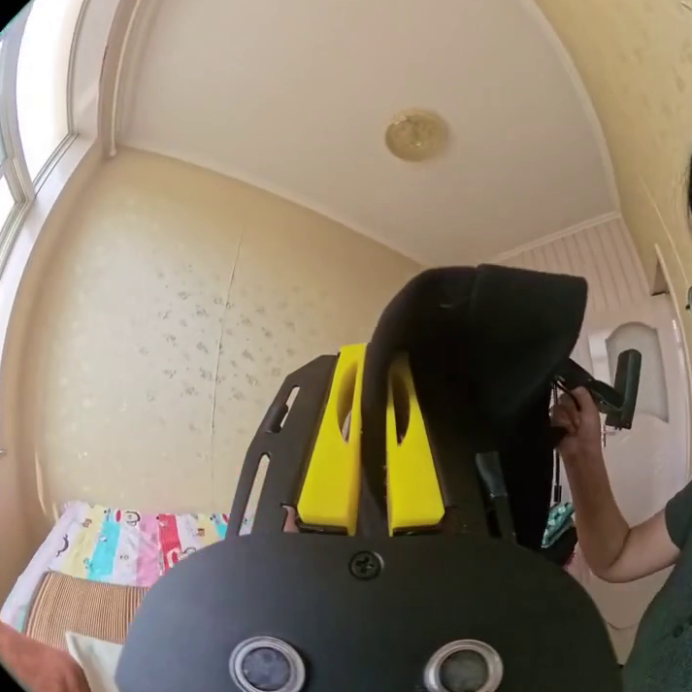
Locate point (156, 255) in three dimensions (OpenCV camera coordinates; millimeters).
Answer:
(-1475, -693, 1781)

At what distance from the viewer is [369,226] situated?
9.216 feet

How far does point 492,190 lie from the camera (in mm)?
2069

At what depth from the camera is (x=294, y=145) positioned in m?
1.93

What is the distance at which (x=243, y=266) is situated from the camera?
2.14 m

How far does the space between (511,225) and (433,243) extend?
91.5cm

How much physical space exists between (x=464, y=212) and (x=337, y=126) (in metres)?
1.48

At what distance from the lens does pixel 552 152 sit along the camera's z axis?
4.895 ft

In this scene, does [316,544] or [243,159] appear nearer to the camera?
[316,544]

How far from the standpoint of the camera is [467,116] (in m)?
1.47

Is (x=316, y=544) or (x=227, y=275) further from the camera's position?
(x=227, y=275)

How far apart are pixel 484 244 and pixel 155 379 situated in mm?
3440

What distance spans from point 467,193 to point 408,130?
0.85 m

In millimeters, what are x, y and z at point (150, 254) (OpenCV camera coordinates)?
(-1517, -698, 1756)

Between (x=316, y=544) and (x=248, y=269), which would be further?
(x=248, y=269)

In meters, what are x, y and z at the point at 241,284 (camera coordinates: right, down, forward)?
(-0.852, -0.492, 2.107)

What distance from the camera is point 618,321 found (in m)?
1.63

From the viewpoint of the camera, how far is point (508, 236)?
2.58 metres

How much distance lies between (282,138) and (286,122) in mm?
155

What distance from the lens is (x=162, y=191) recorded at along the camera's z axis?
6.098 feet

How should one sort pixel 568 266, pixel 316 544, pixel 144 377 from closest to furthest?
pixel 316 544, pixel 144 377, pixel 568 266

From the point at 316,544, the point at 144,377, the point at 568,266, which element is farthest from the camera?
the point at 568,266

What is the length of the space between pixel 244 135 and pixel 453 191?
193.2 centimetres
